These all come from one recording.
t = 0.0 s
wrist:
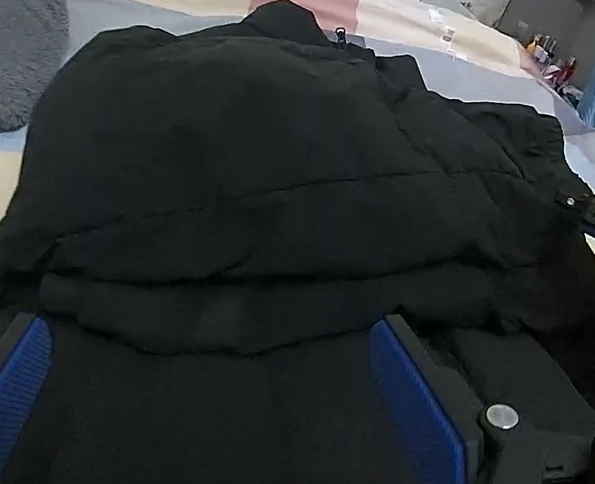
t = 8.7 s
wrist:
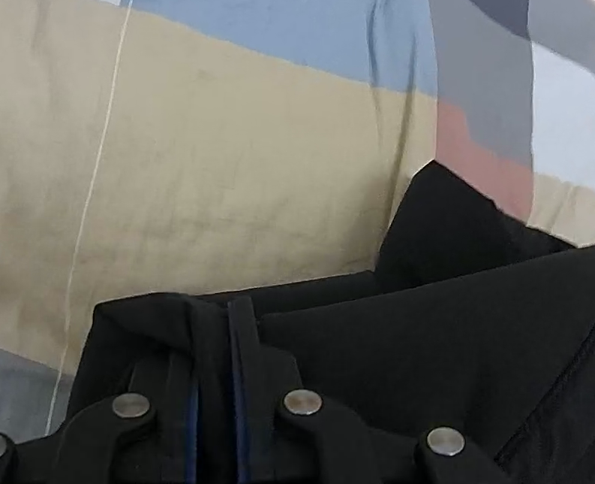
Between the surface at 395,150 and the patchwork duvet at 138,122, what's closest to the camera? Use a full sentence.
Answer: Looking at the surface at 395,150 and the patchwork duvet at 138,122, the camera sits closer to the patchwork duvet at 138,122.
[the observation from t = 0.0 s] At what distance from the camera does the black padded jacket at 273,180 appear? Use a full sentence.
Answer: The black padded jacket at 273,180 has a depth from the camera of 229 mm.
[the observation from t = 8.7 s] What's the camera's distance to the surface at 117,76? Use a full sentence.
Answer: Relative to the camera, the surface at 117,76 sits at a depth of 256 mm.
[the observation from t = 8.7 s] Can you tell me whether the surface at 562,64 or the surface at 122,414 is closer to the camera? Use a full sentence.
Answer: Of the surface at 562,64 and the surface at 122,414, the one in front from the camera's view is the surface at 122,414.
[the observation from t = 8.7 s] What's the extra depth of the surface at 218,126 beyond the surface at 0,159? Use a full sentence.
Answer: The difference in camera distance, the surface at 218,126 minus the surface at 0,159, is 69 mm.
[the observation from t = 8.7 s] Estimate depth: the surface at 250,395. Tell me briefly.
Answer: The scene depth at the surface at 250,395 is 84 mm.
